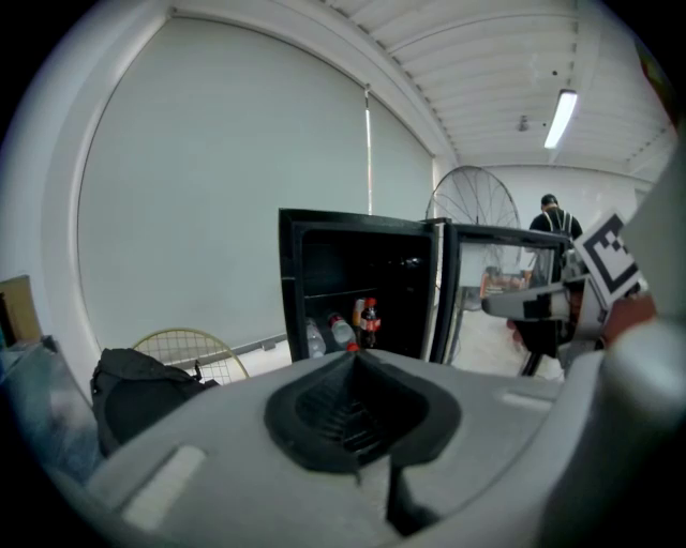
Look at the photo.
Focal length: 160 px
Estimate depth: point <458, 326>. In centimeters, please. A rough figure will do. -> 40 cm.
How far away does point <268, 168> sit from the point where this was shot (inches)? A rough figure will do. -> 28 in.
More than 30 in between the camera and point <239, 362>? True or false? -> False.
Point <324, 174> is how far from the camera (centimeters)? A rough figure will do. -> 95 cm.
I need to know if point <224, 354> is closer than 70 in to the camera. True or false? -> True.
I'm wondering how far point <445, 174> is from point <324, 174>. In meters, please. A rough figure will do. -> 2.57 m.
